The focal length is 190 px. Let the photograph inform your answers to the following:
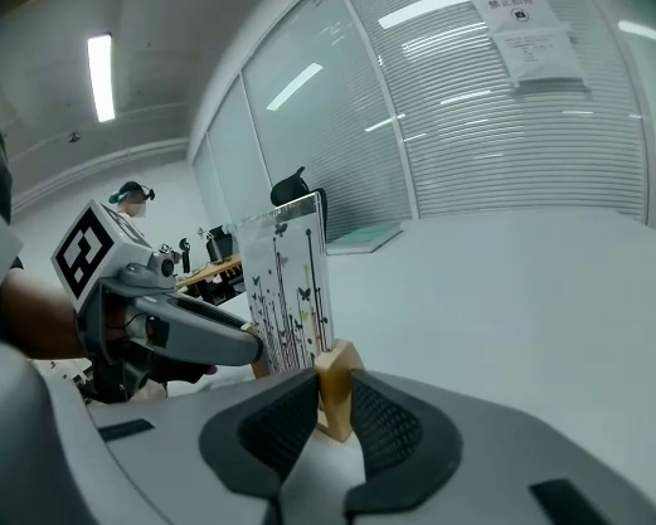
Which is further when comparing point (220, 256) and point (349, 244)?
point (220, 256)

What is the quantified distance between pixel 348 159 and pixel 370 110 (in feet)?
0.973

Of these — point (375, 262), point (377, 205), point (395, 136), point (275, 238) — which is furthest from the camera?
point (377, 205)

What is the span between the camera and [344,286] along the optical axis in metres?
0.356

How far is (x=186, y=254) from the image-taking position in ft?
8.637

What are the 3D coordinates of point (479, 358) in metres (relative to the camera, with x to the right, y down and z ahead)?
(0.131, 0.081, 0.125)

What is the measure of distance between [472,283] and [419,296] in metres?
0.082

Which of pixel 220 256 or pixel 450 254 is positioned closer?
pixel 450 254

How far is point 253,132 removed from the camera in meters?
1.523

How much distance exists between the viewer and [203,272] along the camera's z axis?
1405 mm

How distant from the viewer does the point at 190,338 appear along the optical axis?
0.116m

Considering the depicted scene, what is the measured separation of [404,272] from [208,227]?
3.886 metres

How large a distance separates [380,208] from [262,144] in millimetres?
1232

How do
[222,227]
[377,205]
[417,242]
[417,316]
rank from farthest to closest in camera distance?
[222,227] → [377,205] → [417,242] → [417,316]

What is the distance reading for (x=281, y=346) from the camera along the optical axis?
0.427 ft

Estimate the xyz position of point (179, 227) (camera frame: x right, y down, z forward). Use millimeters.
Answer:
(-2654, -669, 2953)

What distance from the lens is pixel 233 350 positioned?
13.0 cm

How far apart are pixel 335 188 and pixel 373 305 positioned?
106.5 centimetres

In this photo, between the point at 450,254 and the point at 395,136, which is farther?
the point at 395,136

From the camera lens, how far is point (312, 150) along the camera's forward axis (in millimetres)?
1188

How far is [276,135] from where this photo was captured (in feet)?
4.457

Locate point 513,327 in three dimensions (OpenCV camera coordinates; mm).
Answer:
(185, 62, 135)

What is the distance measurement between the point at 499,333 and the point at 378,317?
140 mm
